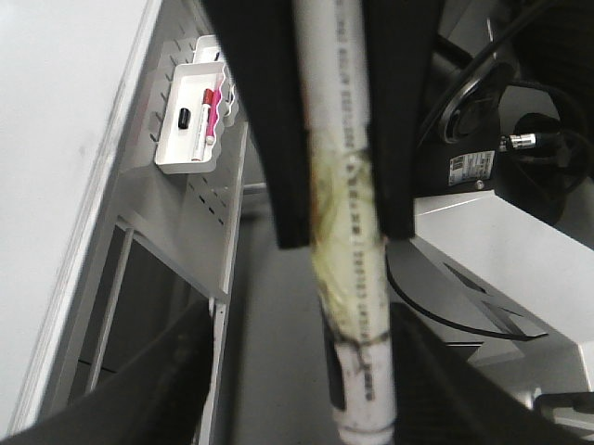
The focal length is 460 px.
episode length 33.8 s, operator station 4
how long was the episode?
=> The episode was 33.8 s long.
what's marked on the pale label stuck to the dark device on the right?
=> It has black barcode-like lines printed on it.
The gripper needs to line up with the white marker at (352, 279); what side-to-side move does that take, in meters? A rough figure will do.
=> right by 0.01m
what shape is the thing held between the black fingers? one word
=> Cylindrical
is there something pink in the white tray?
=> Yes, there is.
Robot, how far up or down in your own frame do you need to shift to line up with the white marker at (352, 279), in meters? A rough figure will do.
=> up by 0.03m
